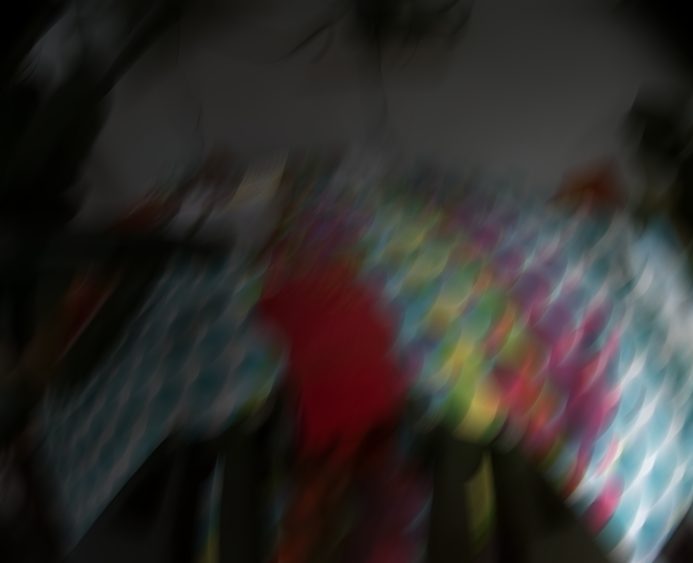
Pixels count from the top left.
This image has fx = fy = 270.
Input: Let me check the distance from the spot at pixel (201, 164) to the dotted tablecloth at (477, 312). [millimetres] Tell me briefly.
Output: Straight line: 537 millimetres.
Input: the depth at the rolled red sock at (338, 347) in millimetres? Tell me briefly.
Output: 86 millimetres.
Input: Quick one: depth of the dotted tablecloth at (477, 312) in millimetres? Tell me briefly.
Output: Depth: 146 millimetres.
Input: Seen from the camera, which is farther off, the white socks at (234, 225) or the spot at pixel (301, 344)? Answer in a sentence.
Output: The white socks at (234, 225) are further.
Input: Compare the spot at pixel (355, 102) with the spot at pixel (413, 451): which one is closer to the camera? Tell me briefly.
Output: The spot at pixel (413, 451), I think.
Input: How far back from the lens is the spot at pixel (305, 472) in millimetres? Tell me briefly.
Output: Somewhere near 104 millimetres.
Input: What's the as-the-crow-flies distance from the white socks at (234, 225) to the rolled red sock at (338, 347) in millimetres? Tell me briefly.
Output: Around 145 millimetres, point to point.
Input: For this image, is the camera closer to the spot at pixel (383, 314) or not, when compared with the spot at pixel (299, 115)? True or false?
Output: True.
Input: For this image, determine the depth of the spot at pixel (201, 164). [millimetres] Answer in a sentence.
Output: The spot at pixel (201, 164) sits about 430 millimetres away.
